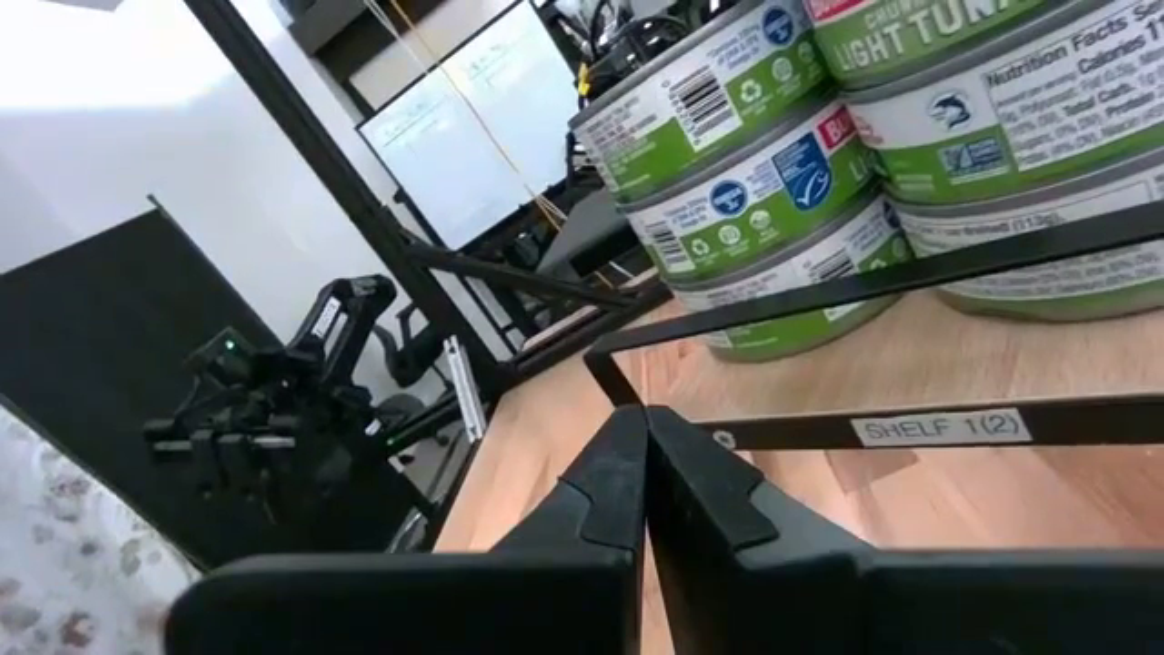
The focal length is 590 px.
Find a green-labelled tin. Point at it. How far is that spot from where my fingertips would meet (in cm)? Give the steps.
Where the fingertips would meet: at (650, 431), depth ≈ 10.9 cm
Green-labelled tin: at (777, 188), depth ≈ 16.4 cm
Ahead = object depth − fingertip depth = 16.4 − 10.9 = 5.5 cm
Right of the fingertips ≈ 4.1 cm
Down from the fingertips ≈ -5.8 cm
Distance = √(ahead² + right² + down²) = √(5.5² + 4.1² + (-5.8)²) = 9.0 cm
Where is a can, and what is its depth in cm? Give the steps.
Location: (713, 91)
Opposite edges: (674, 45), (734, 145)
Size in the image = √((734 − 674)² + (145 − 45)²) = 117 px
True size ≈ 3.0 cm
Depth = focal length × true size / size in the image = 590 × 3.0 / 117 = 15.1 cm
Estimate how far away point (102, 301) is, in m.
2.24
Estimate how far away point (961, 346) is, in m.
0.15
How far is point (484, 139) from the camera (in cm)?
323.8
